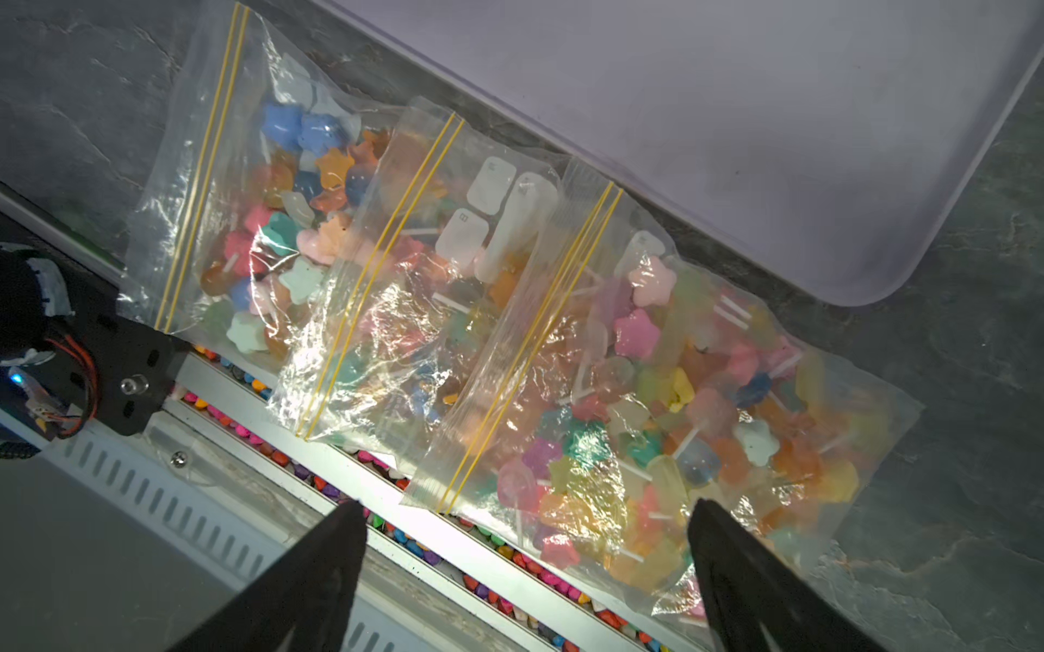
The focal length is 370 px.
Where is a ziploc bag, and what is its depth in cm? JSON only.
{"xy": [458, 205], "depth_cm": 18.8}
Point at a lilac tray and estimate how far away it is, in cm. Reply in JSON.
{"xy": [802, 123], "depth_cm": 19.9}
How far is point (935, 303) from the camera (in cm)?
20.0
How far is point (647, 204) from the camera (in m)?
0.205
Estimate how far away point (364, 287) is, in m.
0.186
